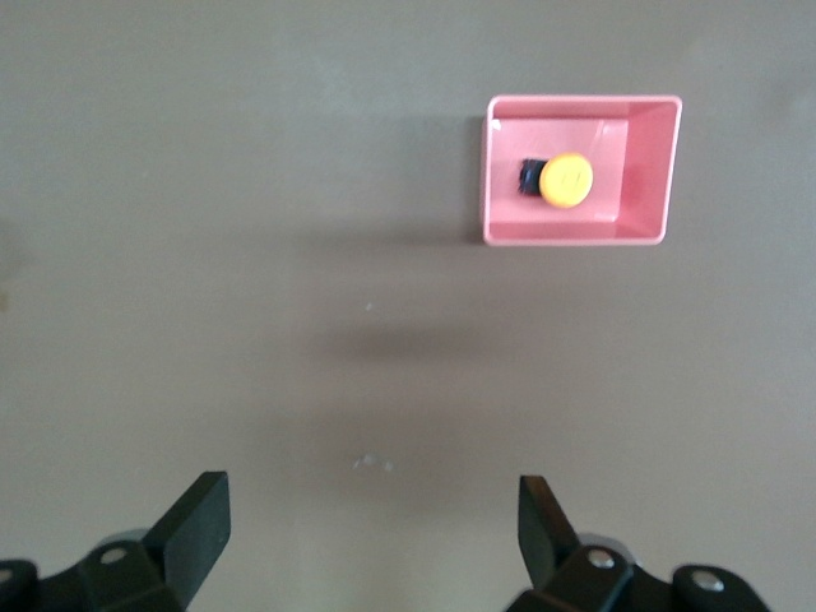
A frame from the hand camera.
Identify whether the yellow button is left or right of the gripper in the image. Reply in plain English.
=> Right.
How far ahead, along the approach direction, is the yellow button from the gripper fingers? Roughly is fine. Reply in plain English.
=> 21 cm from the fingertips.
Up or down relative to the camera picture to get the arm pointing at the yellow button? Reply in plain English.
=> Nudge it up.
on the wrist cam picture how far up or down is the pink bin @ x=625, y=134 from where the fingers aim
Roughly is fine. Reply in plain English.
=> Nudge it 18 cm up.
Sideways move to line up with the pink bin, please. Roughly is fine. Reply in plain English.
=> Just about 20 cm to the right.
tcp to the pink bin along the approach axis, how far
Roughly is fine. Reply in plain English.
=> Still 29 cm.
